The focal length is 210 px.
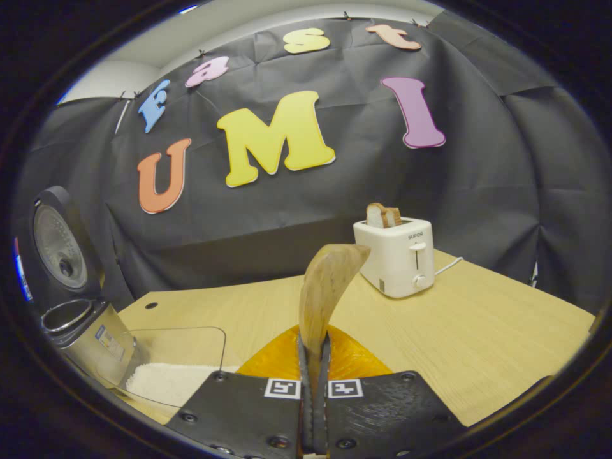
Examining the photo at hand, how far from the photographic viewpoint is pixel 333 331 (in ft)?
0.396

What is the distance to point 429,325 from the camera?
263mm

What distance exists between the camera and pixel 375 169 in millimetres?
531

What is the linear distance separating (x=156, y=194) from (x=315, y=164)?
2.106 feet

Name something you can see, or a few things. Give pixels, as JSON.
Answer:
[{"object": "table", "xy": [480, 331]}, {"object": "clear tub", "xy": [177, 373]}, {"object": "wooden spoon", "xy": [324, 287]}]

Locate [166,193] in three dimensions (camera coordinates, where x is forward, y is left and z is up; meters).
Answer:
(0.670, 0.541, 0.173)

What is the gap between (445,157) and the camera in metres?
0.496

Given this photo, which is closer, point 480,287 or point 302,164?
point 480,287

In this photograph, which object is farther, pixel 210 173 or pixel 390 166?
pixel 210 173

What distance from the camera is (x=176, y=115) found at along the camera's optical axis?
0.667 m

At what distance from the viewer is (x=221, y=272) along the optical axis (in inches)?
26.68

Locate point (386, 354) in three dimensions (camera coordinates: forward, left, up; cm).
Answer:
(22.7, -11.2, -19.4)

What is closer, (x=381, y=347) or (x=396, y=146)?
(x=381, y=347)

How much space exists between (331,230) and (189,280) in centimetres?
57.9

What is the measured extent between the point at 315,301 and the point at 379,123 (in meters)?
0.589

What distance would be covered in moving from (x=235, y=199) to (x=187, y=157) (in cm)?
31.1

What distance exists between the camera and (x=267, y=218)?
0.606 m

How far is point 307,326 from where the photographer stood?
0.103 metres
